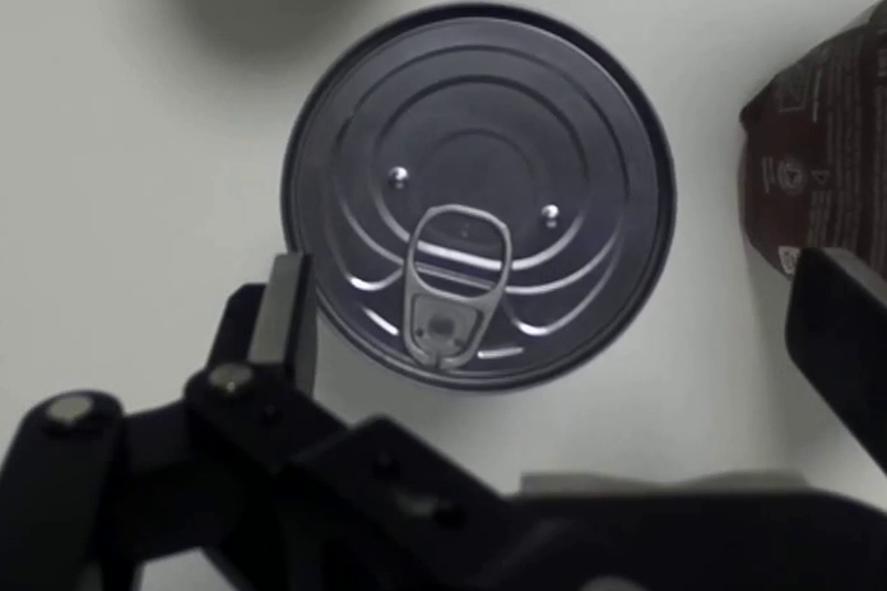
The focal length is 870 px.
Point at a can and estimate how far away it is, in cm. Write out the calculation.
Location: (481, 136)
Edges: (391, 23), (570, 370)
Size in pixels = √((570 − 391)² + (370 − 23)²) = 390 px
Real size ≈ 7.4 cm
Distance from the camera = focal length × real size ÷ size in pixels = 870 × 7.4 ÷ 390 = 16.5 cm
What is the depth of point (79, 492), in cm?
9.2
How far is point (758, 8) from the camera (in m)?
0.256
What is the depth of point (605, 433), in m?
0.267
